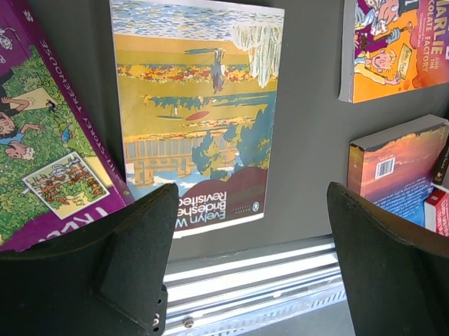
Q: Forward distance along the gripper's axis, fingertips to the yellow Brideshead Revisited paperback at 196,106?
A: approx. 95 millimeters
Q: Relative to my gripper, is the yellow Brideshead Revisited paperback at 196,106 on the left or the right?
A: left
